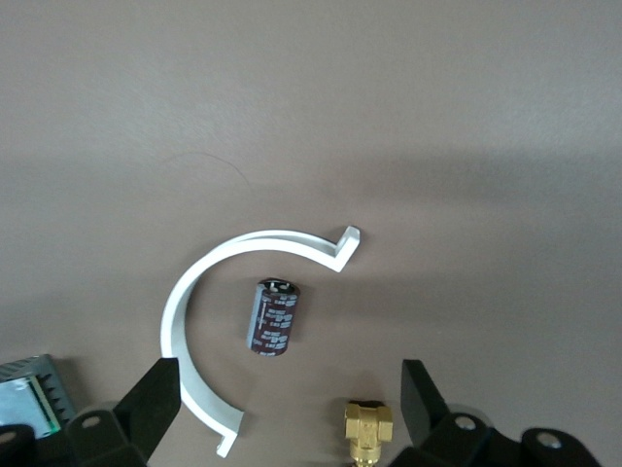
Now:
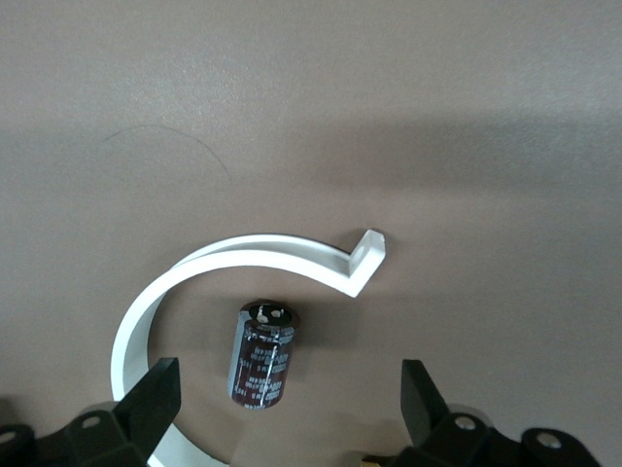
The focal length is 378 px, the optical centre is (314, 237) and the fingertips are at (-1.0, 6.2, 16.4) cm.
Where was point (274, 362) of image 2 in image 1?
[282, 319]
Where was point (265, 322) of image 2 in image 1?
[276, 291]
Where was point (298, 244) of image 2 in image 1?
[299, 236]
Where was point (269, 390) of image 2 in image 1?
[278, 341]
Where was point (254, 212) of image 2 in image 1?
[267, 214]
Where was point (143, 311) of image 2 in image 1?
[186, 287]
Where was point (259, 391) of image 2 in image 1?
[271, 341]
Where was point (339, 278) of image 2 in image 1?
[328, 258]
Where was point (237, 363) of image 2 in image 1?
[255, 321]
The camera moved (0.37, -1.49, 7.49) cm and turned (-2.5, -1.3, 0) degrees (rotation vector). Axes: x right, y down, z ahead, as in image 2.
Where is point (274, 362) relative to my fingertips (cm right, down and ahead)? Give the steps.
Same point in image 1: (282, 319)
Lens distortion: small
Corrected for the turn = (282, 319) rotated by (2.5, 1.3, 0) degrees = (291, 302)
Parallax in y = 302 − 362 = -60 px
Pixels from centre = 302 − 237 = 65 px
Depth = (focal length × move down − pixels from centre × move ahead) / parallax = (378 × (-1.49) − 65 × 7.49) / (-60) = (-563.22 − 486.85) / (-60) = -1050.07 / (-60) = 17.5 cm
Right of the camera = (x − centre x) × depth / focal length = (274 − 314) × 17.5 / 378 = -1.9 cm
Down from the camera = (y − centre y) × depth / focal length = (362 − 237) × 17.5 / 378 = 5.8 cm
From the fingertips = (right, down, depth) − fingertips = (-1.9, 5.8, 17.5) − (-1.0, 6.2, 16.4) = (-0.9, -0.4, 1.1) cm
Between the fingers? maybe
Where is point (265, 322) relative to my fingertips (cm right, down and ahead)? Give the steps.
Same point in image 1: (276, 291)
Lens distortion: small
Corrected for the turn = (276, 291) rotated by (2.5, 1.3, 0) degrees = (285, 274)
Parallax in y = 274 − 322 = -48 px
Pixels from centre = 274 − 237 = 37 px
Depth = (focal length × move down − pixels from centre × move ahead) / parallax = (378 × (-1.49) − 37 × 7.49) / (-48) = (-563.22 − 277.13) / (-48) = -840.35 / (-48) = 17.5 cm
Right of the camera = (x − centre x) × depth / focal length = (265 − 314) × 17.5 / 378 = -2.3 cm
Down from the camera = (y − centre y) × depth / focal length = (322 − 237) × 17.5 / 378 = 3.9 cm
From the fingertips = (right, down, depth) − fingertips = (-2.3, 3.9, 17.5) − (-1.0, 6.2, 16.4) = (-1.3, -2.3, 1.1) cm
Between the fingers? no
